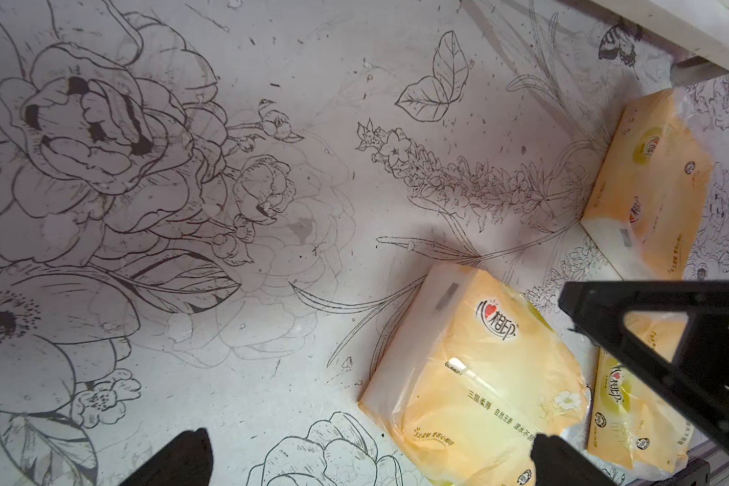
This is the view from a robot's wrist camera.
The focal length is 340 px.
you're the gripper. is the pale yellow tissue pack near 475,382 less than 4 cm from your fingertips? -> no
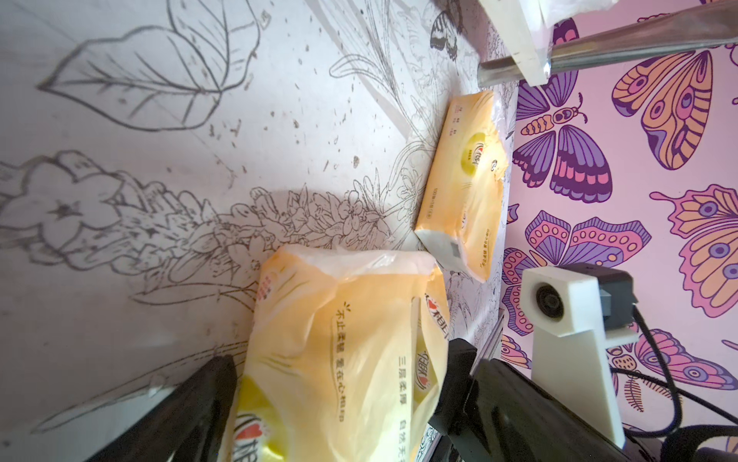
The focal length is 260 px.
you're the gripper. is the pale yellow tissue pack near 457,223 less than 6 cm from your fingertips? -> no
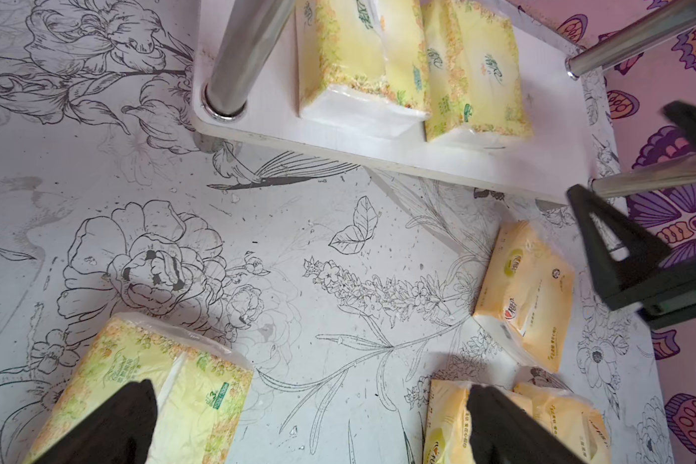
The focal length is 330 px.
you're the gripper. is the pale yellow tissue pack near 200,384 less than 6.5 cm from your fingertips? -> no
